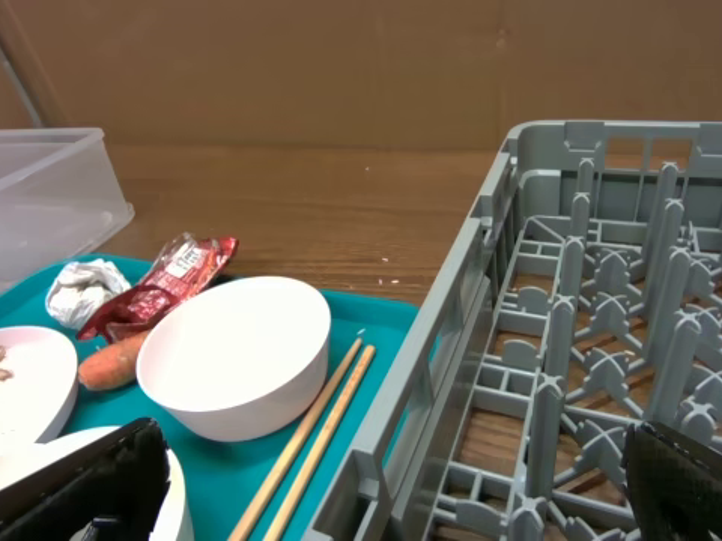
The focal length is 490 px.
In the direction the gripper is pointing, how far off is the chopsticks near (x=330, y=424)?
156 millimetres
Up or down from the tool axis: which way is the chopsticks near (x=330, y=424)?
down
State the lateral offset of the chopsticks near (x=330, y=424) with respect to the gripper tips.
left: 40 millimetres
